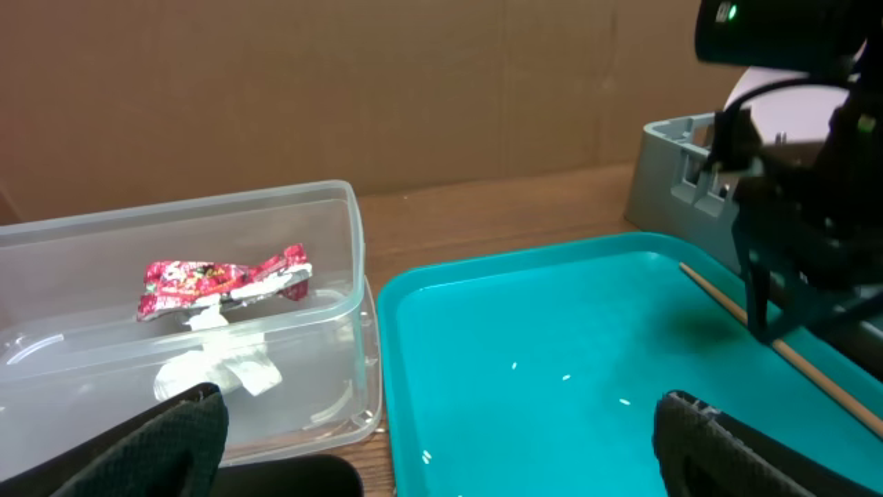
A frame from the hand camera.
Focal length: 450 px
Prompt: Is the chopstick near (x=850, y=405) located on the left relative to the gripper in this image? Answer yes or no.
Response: no

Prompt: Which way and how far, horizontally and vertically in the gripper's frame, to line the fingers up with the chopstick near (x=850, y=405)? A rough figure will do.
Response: It's 26 cm right and 14 cm down.

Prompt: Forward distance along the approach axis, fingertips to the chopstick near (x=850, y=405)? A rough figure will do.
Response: Around 14 cm forward.

